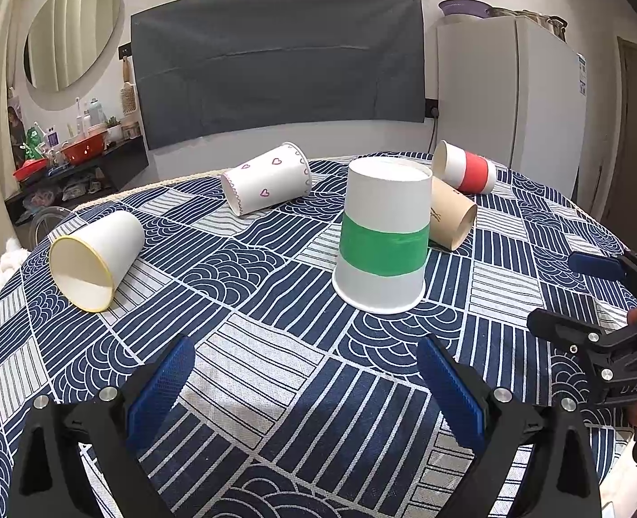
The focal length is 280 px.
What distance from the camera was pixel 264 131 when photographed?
3.117 ft

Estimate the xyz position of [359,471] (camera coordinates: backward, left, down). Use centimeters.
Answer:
(-9.8, -2.0, 9.7)

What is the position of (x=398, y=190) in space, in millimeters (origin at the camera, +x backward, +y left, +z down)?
(-142, -44, -37)

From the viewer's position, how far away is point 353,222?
0.543 feet

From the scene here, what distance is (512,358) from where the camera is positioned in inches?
5.52

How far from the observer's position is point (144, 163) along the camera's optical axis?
87.5 centimetres

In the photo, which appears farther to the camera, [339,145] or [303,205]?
[339,145]

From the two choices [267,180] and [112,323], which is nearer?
[112,323]

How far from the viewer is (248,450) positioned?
0.11 meters

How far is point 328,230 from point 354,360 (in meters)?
0.15

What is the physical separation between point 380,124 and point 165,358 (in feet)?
3.75

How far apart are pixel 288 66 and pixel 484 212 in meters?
0.88

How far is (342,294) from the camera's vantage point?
7.75 inches

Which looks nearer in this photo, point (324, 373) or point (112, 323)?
point (324, 373)

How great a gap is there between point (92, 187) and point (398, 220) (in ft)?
3.29

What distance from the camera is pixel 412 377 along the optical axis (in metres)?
0.14

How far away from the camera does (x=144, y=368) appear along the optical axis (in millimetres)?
77
